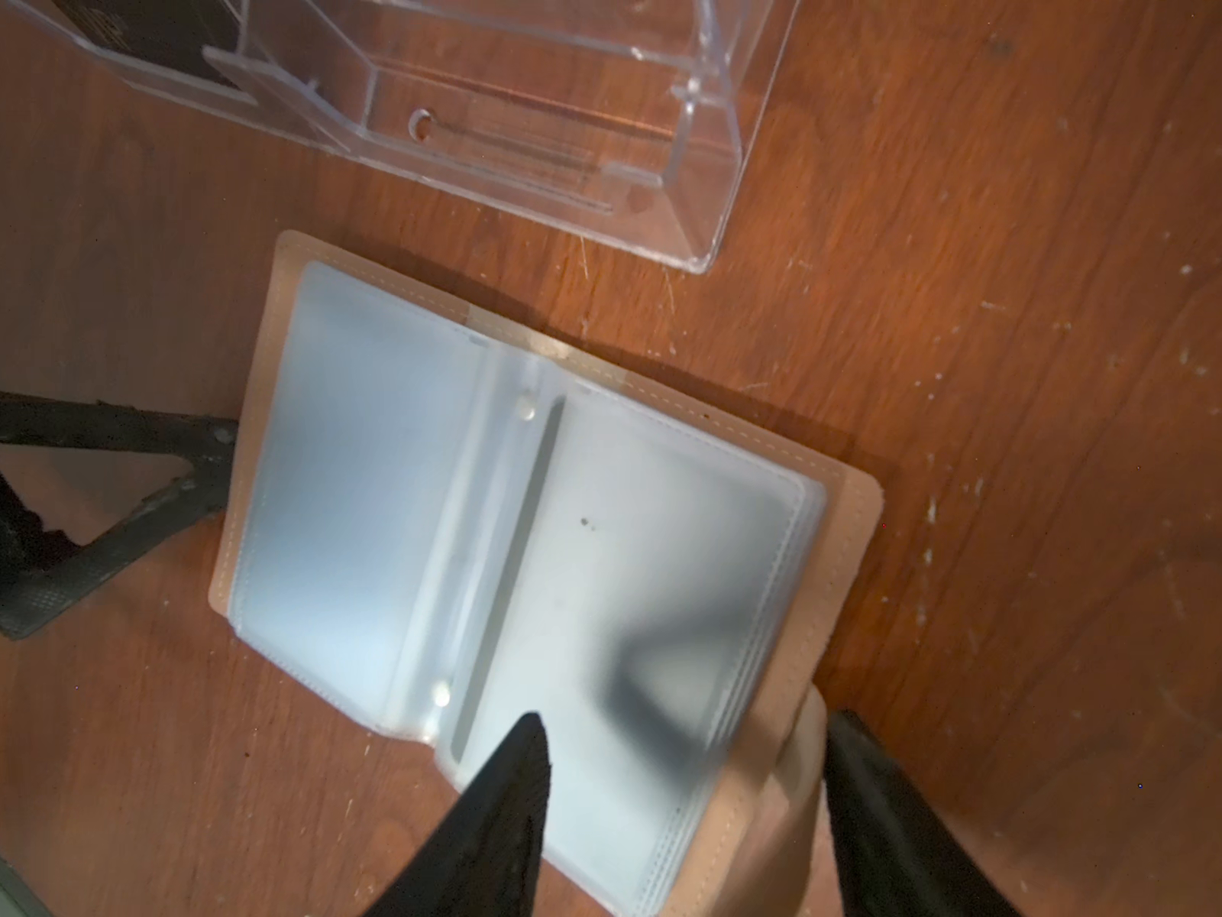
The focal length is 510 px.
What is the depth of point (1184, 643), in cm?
9.0
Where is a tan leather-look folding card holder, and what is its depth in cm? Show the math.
Location: (513, 533)
Edge pixels: (430, 744), (598, 359)
Size in pixels = sqrt((598 - 430)^2 + (744 - 359)^2) = 420 px
Physical size: about 9.8 cm
Depth = focal length * physical size / size in pixels = 510 * 9.8 / 420 = 11.9 cm
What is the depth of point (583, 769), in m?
0.112
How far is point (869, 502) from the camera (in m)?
0.103
